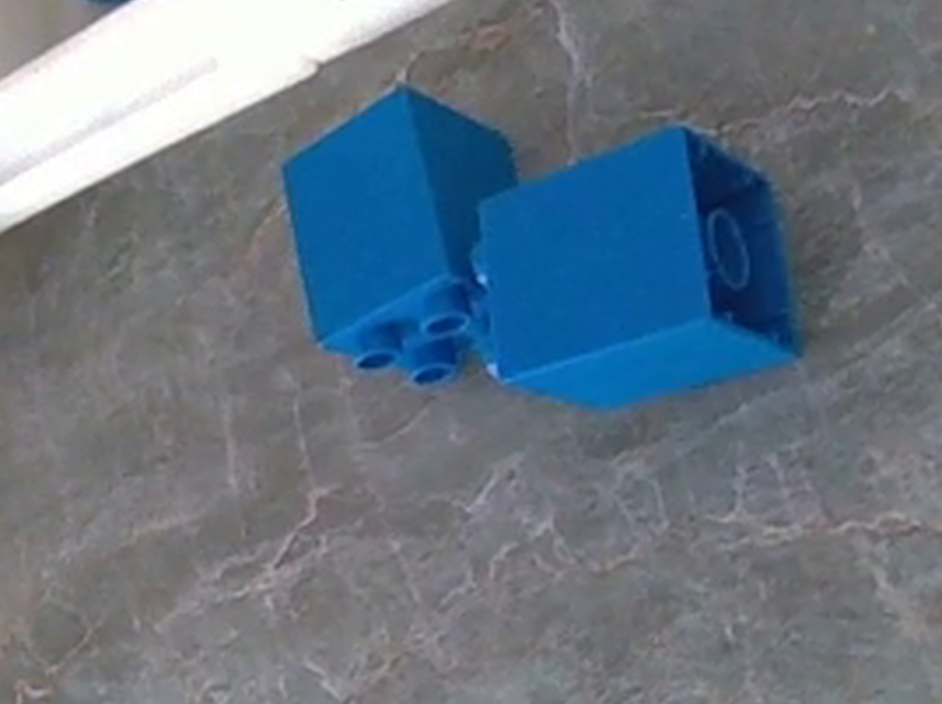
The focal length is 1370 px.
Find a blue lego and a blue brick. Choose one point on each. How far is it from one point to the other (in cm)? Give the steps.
Blue lego: pixel (383, 197), depth ≈ 24.1 cm
Blue brick: pixel (639, 278), depth ≈ 20.6 cm
Offset in the image plane ≈ 4.3 cm
Depth offset = 24.1 - 20.6 = 3.5 cm
Total distance = sqrt(offset in the image plane^2 + depth offset^2) = sqrt(4.3^2 + 3.5^2) = 5.5 cm
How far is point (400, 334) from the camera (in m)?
0.249
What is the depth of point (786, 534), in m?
0.219
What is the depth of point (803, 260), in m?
0.224
